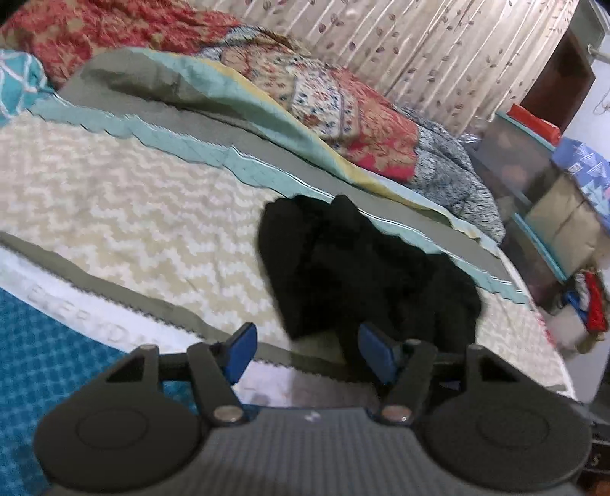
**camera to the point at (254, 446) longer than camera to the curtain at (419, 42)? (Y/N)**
N

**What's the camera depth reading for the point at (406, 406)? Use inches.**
About 2.4 inches from the camera.

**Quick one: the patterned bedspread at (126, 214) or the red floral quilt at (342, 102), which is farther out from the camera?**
The red floral quilt sits farther back.

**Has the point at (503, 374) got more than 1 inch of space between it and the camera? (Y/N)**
Y

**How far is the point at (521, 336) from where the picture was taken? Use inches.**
The point at (521, 336) sits about 20.6 inches away.

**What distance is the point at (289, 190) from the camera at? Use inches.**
About 19.0 inches from the camera.

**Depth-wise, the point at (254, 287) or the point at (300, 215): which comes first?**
That would be the point at (254, 287).

